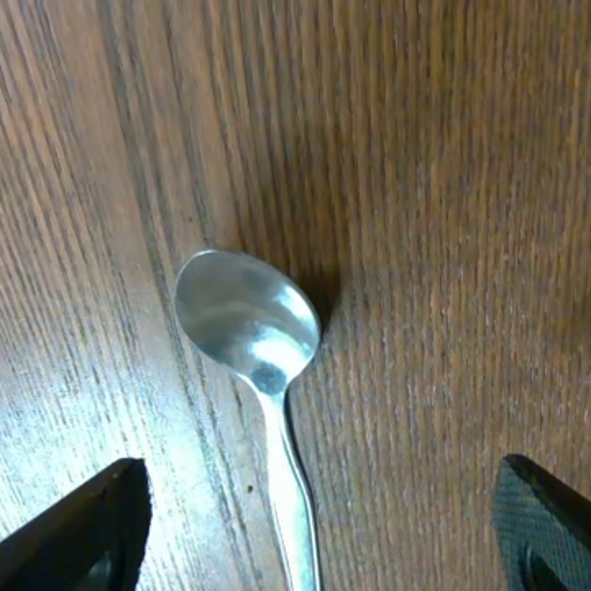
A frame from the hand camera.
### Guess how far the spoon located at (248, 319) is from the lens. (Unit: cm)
Approximately 10.8 centimeters

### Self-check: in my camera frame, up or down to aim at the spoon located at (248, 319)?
Up

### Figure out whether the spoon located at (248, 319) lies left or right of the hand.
Left

